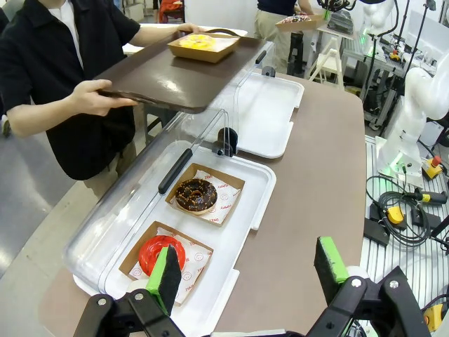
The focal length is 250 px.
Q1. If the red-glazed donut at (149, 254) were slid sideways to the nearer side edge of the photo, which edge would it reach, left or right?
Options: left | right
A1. left

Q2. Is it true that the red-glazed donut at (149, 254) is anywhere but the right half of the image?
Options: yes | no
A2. yes

